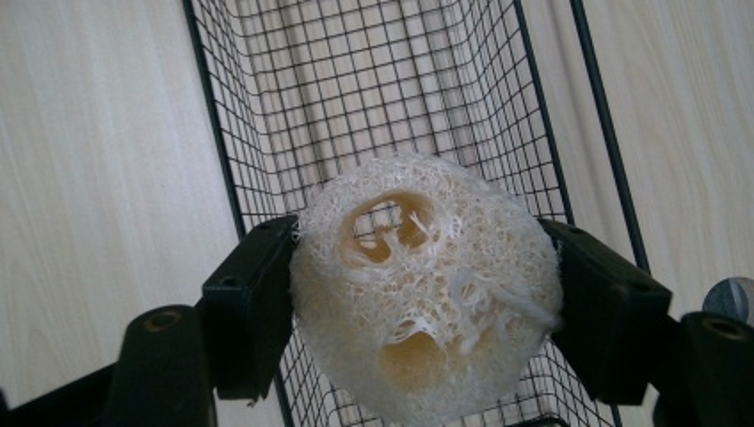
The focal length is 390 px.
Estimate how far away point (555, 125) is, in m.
0.25
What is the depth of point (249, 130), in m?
0.25
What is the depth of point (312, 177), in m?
0.25
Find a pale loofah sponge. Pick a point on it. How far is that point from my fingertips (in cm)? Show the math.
Where the fingertips would meet: at (407, 235), depth ≈ 11.2 cm
Pale loofah sponge: at (427, 299), depth ≈ 7.8 cm
Ahead = object depth − fingertip depth = 7.8 − 11.2 = -3.4 cm
Right of the fingertips ≈ 0.1 cm
Down from the fingertips ≈ 1.1 cm
Distance = √(ahead² + right² + down²) = √((-3.4)² + 0.1² + 1.1²) = 3.6 cm
